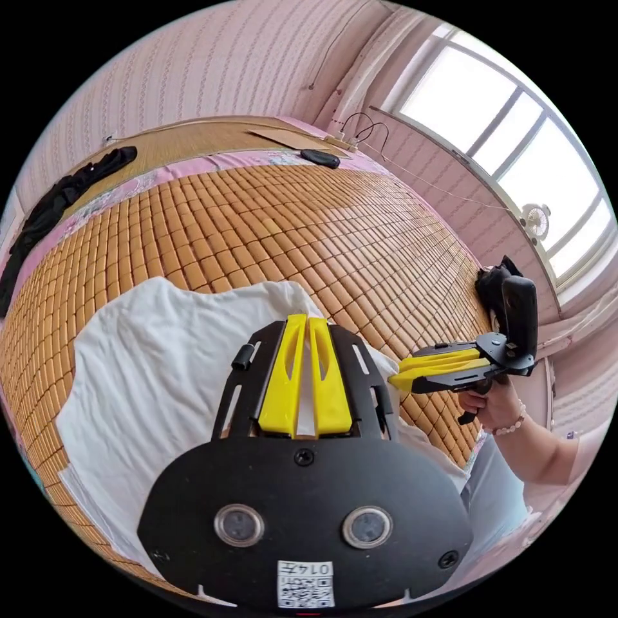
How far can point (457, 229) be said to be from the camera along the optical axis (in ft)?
3.352

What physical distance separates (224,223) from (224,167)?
24.9 cm

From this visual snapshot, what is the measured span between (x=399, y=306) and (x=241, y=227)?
293 millimetres

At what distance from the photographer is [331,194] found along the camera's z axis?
0.397 metres

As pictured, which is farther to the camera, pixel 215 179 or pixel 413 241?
pixel 413 241

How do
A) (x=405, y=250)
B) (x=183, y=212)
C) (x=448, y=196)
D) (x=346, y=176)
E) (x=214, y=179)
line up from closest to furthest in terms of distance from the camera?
1. (x=183, y=212)
2. (x=214, y=179)
3. (x=405, y=250)
4. (x=346, y=176)
5. (x=448, y=196)

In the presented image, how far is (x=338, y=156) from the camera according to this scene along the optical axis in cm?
61.6

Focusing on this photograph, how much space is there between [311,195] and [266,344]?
1.308ft

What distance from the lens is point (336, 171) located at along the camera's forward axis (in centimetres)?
49.2

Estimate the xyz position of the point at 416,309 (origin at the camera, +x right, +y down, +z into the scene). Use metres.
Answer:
(0.197, -0.013, 0.308)

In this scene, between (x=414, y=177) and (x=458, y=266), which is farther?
(x=414, y=177)

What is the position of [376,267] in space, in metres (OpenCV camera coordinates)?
(0.122, -0.090, 0.318)

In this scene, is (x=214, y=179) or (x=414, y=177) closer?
(x=214, y=179)

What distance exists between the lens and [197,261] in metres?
0.210

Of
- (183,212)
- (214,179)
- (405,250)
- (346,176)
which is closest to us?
(183,212)

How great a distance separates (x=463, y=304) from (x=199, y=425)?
0.610 meters

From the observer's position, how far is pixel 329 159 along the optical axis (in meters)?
0.499

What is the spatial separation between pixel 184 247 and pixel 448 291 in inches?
22.02

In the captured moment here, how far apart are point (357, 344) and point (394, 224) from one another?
0.471 metres

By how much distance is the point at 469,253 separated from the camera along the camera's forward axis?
65.4cm

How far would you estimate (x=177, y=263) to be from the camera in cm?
19.8

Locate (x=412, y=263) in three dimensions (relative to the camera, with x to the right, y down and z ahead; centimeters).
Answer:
(23.4, -12.2, 37.3)

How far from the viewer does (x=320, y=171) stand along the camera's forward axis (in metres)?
0.452
